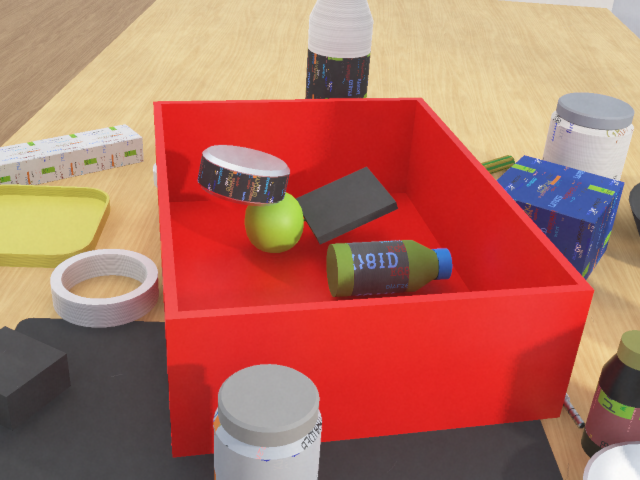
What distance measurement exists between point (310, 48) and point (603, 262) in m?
0.412

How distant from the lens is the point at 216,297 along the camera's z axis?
0.734m

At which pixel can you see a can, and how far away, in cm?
(243, 175), 71.5 cm

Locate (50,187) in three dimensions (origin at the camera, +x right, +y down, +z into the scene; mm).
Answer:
(-303, -59, 888)

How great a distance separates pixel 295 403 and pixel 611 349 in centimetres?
37.0

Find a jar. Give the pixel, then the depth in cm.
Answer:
(267, 426), 44.2 cm

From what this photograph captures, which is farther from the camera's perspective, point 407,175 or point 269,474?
point 407,175

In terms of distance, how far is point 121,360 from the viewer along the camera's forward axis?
652 mm

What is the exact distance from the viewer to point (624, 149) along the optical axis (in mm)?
855

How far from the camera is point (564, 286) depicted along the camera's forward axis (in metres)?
0.565

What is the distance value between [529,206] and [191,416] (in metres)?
0.397

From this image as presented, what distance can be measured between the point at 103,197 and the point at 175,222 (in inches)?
3.80

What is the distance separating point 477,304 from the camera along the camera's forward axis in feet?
1.797

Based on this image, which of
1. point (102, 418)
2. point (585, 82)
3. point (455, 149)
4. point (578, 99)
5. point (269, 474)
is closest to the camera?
point (269, 474)

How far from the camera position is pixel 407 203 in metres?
0.926

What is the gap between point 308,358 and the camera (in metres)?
0.542

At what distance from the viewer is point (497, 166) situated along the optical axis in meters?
1.017

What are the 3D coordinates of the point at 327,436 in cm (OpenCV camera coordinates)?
(0.6, 14.5, 58.2)
